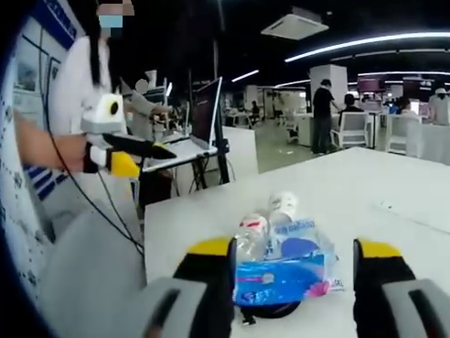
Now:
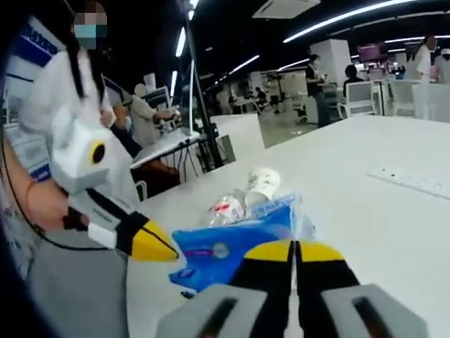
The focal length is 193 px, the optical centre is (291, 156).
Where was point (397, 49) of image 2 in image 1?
[394, 80]
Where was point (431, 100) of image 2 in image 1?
[423, 137]
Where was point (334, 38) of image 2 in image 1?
[334, 64]
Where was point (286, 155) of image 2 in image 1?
[294, 179]
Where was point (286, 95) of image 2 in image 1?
[282, 114]
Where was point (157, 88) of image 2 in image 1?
[157, 86]
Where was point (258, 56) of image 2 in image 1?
[257, 71]
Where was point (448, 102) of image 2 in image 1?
[439, 141]
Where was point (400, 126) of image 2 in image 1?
[394, 162]
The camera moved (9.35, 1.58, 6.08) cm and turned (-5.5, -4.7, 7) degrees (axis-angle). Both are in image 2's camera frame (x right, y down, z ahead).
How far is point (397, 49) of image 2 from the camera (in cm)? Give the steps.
Same point in image 1: (394, 80)
Lens distortion: too large to triangulate
Estimated depth: about 420.5 cm
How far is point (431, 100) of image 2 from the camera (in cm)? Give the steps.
Same point in image 1: (423, 137)
Lens distortion: too large to triangulate
Estimated depth: about 102.0 cm
